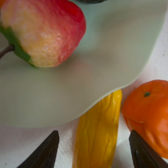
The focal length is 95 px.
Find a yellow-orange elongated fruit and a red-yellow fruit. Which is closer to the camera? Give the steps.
Yellow-orange elongated fruit: pixel (96, 147), depth ≈ 9.4 cm
Red-yellow fruit: pixel (47, 33), depth ≈ 7.2 cm
Depths: 7.2 < 9.4
Closer to the camera: red-yellow fruit
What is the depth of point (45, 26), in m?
0.071
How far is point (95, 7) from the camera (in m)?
0.128
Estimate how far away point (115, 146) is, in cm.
10.0
